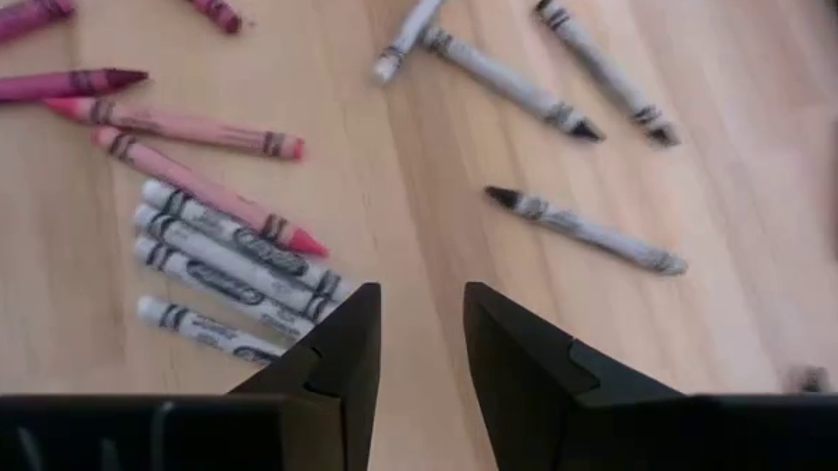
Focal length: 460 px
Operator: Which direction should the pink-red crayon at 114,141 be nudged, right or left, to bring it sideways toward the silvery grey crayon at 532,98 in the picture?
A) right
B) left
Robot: A
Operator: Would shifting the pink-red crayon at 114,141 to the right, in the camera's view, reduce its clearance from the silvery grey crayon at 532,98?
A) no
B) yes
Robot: B
